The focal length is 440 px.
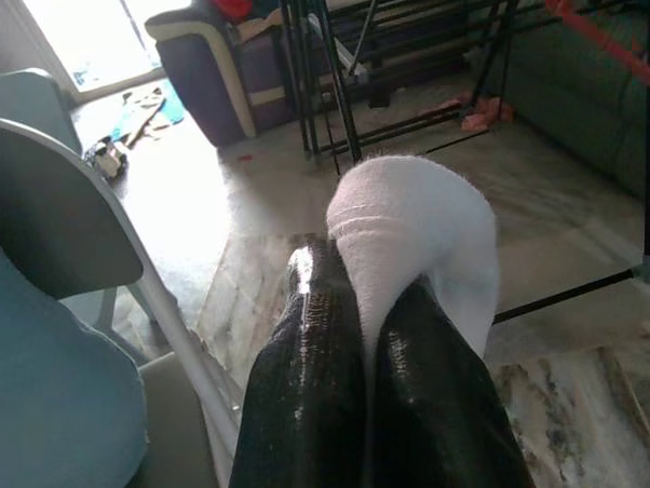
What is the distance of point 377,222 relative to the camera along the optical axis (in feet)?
0.246

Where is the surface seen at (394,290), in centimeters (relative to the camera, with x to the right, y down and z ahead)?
(1.1, 0.7, 6.8)

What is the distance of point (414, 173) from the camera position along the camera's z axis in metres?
0.087

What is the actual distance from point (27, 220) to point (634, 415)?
0.940 metres

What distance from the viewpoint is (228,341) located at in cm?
102.5

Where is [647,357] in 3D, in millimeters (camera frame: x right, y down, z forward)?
(612, 216, 828)

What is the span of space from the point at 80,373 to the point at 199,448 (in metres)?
0.155

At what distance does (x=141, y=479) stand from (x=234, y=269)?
30.53 inches

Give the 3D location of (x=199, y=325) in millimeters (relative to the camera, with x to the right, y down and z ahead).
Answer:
(-308, 200, 1074)

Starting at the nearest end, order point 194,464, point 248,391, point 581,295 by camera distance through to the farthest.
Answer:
point 248,391, point 194,464, point 581,295

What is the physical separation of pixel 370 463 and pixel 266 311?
1.031 meters

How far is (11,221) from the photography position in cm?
35.9

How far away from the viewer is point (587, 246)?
1.028 meters

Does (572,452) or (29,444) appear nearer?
(29,444)

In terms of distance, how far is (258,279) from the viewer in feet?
3.785

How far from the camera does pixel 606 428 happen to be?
756 millimetres

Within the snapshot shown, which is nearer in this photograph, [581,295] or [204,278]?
[581,295]

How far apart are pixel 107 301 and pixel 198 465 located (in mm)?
480

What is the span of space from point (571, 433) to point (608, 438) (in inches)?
2.20

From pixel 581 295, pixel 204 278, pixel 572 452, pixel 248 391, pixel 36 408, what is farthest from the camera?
pixel 204 278

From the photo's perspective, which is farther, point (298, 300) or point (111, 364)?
point (111, 364)

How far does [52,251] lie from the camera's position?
37.2 cm

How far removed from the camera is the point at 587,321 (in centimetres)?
90.1
